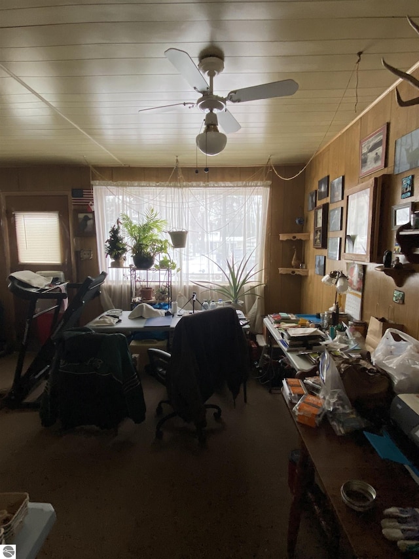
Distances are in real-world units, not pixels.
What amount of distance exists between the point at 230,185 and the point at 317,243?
137cm

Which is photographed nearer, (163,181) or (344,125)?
(344,125)

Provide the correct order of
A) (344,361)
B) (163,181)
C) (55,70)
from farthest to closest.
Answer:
1. (163,181)
2. (55,70)
3. (344,361)

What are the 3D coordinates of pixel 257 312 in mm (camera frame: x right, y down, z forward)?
(633, 430, 3533)

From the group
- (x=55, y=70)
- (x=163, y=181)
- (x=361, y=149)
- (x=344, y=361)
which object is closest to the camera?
(x=344, y=361)

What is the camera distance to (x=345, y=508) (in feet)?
2.59

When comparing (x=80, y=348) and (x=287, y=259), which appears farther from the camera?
(x=287, y=259)

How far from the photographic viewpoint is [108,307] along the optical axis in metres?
3.66

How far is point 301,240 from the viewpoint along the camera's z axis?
11.5 ft

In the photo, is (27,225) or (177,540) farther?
(27,225)

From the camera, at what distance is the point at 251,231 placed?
356 cm

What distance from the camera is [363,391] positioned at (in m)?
1.14

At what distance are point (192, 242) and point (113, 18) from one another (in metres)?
2.48

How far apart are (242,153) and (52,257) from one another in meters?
2.86

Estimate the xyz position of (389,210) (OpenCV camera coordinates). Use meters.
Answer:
(1.18, -0.45, 1.77)

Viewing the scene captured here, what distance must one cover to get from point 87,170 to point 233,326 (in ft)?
9.72

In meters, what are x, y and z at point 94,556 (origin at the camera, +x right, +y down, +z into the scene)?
(-0.55, 1.32, 1.28)

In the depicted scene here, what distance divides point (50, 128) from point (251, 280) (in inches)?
107

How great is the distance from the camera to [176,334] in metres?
1.81

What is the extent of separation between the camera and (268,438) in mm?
2074

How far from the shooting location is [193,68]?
1246 millimetres

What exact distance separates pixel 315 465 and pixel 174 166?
3.44m

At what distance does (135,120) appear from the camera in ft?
7.39
